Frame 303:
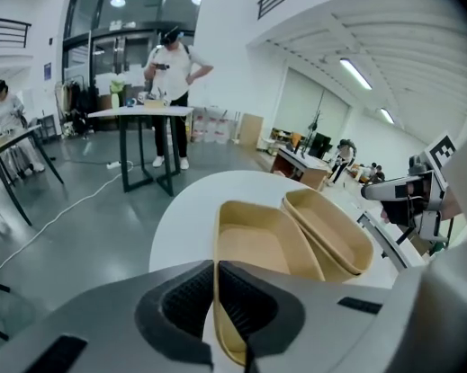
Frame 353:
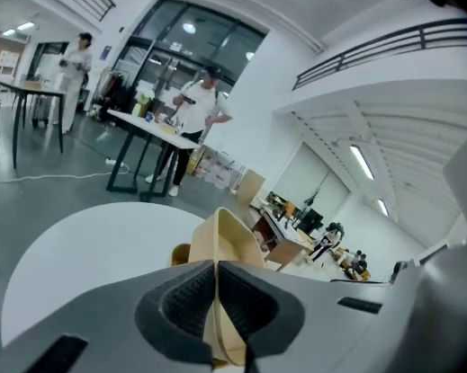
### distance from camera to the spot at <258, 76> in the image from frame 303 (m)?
~2.85 meters

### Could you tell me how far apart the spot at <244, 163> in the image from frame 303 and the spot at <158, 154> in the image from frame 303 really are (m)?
~1.37 meters

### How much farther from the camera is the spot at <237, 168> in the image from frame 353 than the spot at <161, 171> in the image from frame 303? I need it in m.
1.82 meters

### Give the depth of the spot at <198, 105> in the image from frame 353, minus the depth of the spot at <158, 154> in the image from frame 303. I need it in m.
-0.25 meters

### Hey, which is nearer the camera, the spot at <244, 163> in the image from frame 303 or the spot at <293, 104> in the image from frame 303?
the spot at <244, 163> in the image from frame 303

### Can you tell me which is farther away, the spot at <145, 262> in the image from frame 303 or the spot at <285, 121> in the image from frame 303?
the spot at <285, 121> in the image from frame 303

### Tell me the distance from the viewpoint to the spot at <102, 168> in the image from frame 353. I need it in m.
~1.18 meters

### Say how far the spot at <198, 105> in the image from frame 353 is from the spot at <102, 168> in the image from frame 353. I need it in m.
~1.37 meters

